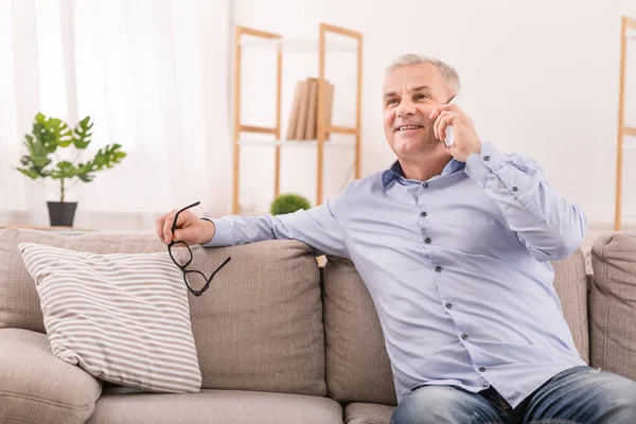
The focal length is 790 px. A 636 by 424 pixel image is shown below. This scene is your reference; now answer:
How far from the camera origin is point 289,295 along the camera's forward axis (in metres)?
1.94

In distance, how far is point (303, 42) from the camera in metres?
4.01

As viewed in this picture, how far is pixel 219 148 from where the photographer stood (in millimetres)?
4293

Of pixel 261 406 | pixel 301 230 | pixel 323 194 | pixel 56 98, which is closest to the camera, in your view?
pixel 261 406

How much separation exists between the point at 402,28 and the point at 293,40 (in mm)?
604

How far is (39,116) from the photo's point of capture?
3096 millimetres

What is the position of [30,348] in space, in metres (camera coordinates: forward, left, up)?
(1.66, 0.61, -0.29)

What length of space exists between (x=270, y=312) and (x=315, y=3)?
9.19 ft

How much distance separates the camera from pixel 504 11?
3848 millimetres

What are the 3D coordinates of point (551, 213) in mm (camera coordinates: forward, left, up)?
(1604, -477, -3)

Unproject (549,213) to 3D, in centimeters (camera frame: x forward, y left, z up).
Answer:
(160, -47, 0)

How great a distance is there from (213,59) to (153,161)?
0.72 meters

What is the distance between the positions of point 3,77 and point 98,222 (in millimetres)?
806

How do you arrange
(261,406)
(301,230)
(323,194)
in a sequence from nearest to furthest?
(261,406) < (301,230) < (323,194)

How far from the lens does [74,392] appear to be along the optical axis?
1.54m

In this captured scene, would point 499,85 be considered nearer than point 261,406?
No

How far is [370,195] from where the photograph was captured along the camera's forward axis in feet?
6.48

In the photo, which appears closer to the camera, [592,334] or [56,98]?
[592,334]

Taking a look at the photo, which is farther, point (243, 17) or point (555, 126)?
point (243, 17)

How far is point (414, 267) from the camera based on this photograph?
181 cm

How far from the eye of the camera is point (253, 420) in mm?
1640

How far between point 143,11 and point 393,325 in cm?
263

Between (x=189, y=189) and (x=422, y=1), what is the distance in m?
1.55
